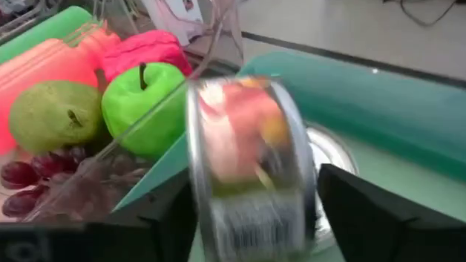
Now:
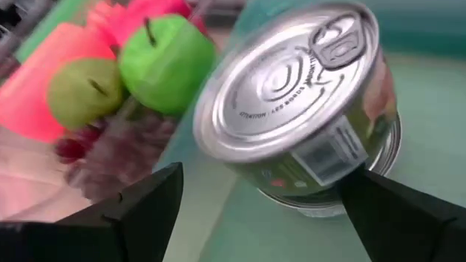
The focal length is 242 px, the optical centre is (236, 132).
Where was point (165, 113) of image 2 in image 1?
[138, 157]
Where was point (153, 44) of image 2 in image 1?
[144, 87]
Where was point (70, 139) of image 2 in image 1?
[23, 163]
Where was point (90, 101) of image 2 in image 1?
[61, 128]
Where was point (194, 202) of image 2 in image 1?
hidden
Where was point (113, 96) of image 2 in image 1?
[87, 128]
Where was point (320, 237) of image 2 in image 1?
out of view
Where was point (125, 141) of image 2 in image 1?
[89, 180]
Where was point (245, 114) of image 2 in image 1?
hidden
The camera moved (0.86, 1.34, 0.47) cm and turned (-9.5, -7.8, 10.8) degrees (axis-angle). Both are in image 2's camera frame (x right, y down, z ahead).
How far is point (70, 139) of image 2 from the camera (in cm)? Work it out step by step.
Match in image 1: (23, 163)
Lens distortion: small
Corrected for the turn = (23, 163) rotated by (9.5, 7.8, -10.8) degrees = (83, 154)
Disparity in y = 154 - 139 = 15 px
Pixels from centre = 154 - 132 = 22 px
Depth = (focal length × move down - pixels from centre × move ahead) / disparity = (242 × 1.34 - 22 × 0.47) / 15 = (324.28 - 10.34) / 15 = 313.94 / 15 = 20.9 cm
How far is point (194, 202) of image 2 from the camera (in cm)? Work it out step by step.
Match in image 1: hidden, so can't triangulate
Depth by eye ≈ 19.1 cm
